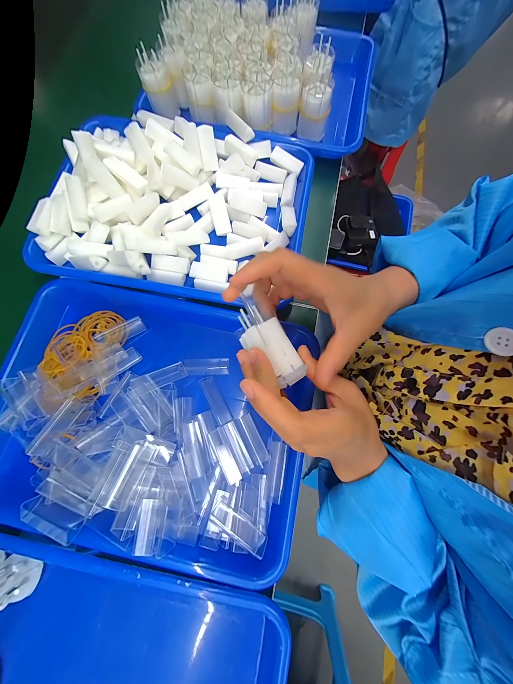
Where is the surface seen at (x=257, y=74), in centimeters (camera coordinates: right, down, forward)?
(0.2, -34.5, 30.1)

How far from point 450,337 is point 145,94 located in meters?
0.488

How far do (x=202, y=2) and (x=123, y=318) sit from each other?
1.566 ft

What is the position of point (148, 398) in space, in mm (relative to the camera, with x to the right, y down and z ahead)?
(-115, 60, 248)

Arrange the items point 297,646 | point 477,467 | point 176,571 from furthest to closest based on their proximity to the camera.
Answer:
point 297,646 > point 176,571 > point 477,467

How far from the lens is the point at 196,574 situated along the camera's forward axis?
0.207m

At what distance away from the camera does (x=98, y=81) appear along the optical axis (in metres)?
0.740

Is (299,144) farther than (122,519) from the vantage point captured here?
Yes

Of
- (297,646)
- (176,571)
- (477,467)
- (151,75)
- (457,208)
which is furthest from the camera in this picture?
(297,646)

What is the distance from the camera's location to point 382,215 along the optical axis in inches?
23.89

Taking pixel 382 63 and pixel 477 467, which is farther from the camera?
pixel 382 63

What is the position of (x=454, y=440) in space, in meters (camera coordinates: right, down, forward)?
(0.146, 0.073, 0.173)

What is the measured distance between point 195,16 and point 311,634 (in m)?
1.705

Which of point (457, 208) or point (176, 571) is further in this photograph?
point (457, 208)

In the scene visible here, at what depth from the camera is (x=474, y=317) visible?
0.544 feet

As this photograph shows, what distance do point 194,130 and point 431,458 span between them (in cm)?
42.8

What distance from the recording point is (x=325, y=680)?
804mm

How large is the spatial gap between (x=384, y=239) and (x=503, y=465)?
0.739 feet

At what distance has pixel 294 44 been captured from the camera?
318 millimetres

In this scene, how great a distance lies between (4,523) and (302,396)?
0.985 ft

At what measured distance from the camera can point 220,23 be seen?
0.332 meters

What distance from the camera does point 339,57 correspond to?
1.294 feet

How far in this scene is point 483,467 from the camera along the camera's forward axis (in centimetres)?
15.5
